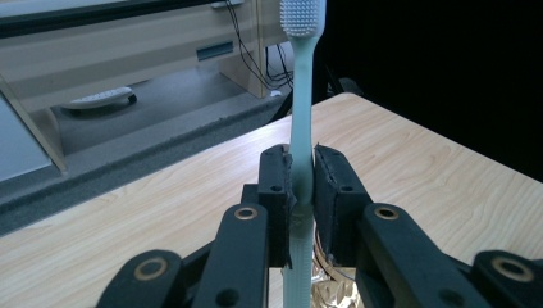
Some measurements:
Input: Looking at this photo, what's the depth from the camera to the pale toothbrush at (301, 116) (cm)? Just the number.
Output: 10.0
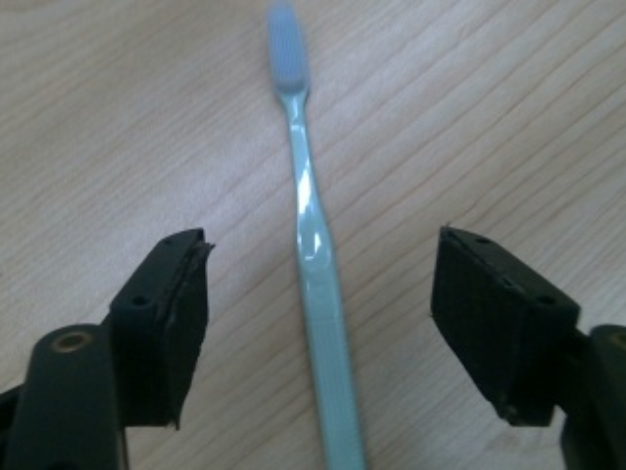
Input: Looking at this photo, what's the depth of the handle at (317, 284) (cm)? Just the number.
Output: 14.4
